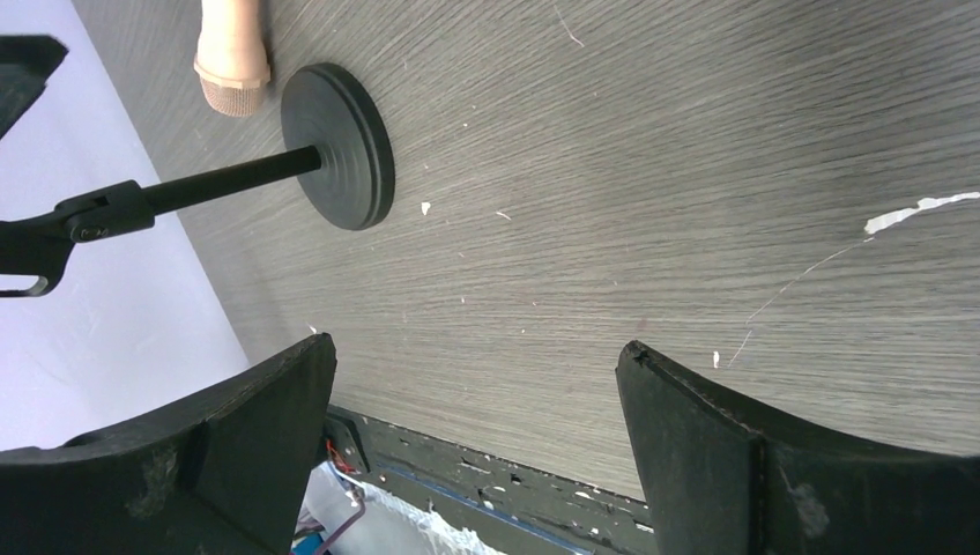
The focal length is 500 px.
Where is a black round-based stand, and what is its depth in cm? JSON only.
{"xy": [332, 118], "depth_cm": 30.8}
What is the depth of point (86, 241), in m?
0.249
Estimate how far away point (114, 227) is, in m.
0.255
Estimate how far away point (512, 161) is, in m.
0.246
